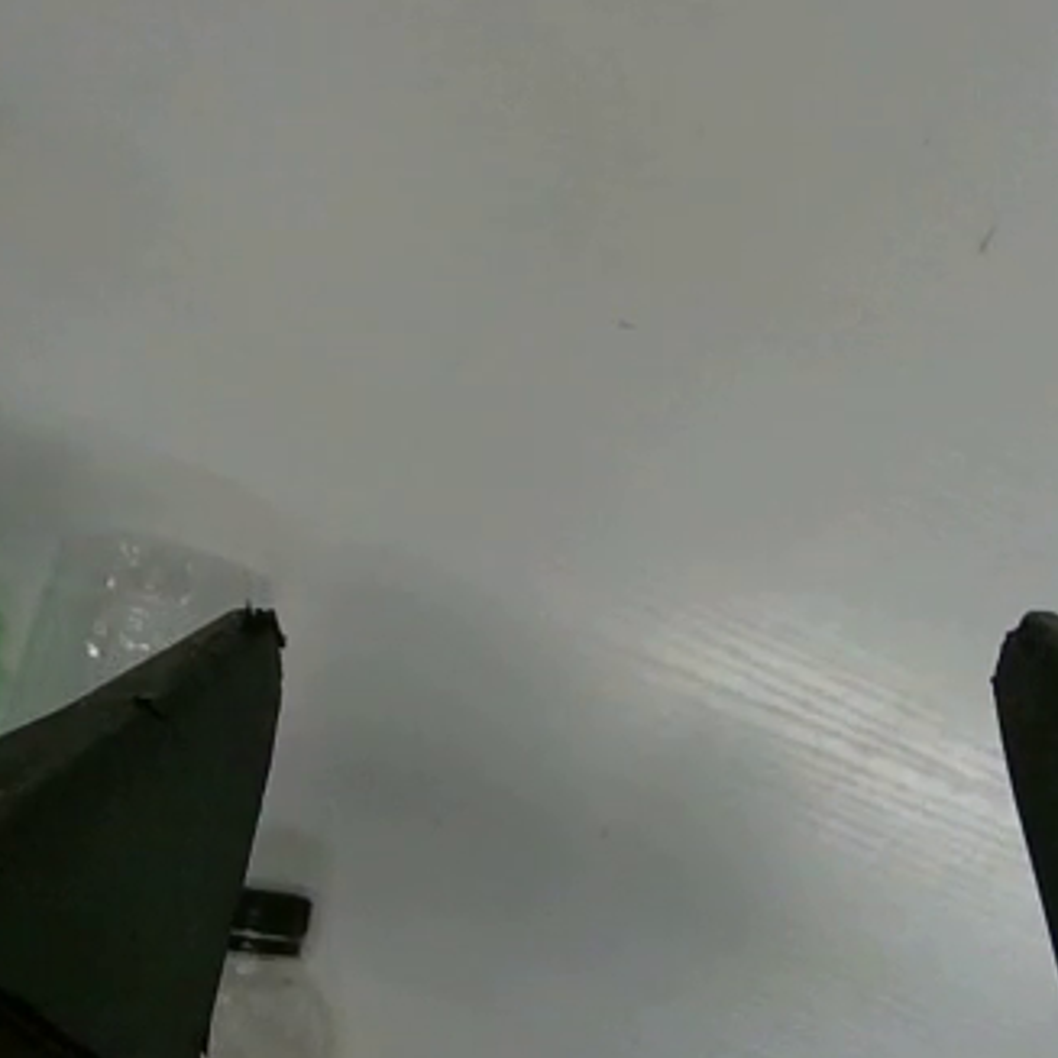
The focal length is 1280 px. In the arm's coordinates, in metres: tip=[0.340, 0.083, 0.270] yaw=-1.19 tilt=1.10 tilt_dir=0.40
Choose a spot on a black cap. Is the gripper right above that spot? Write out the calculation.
Black cap: at (273, 920)
Going straight down, the gripper lands at: (679, 722)
Offset right in the picture ≈ -0.124 m
Offset up in the picture ≈ -0.060 m
Picture right, in the arm's axes = (cos(yaw), sin(yaw)) = (cos(-1.19), sin(-1.19)) = (0.372, -0.928)
Picture up, in the arm's axes = (-sin(yaw), cos(yaw)) = (0.928, 0.372)
Move = offset right * picture right + offset up * picture up = -0.124 * (0.372, -0.928) + (-0.060) * (0.928, 0.372) = (-0.102, 0.093) m
Target = tip + move = (0.340, 0.083) + (-0.102, 0.093) = (0.238, 0.176) m
Length of the move = sqrt((-0.102)^2 + 0.093^2) = 0.138 m
Lined up (within 0.02 m)? 0.138 >= 0.02, so no
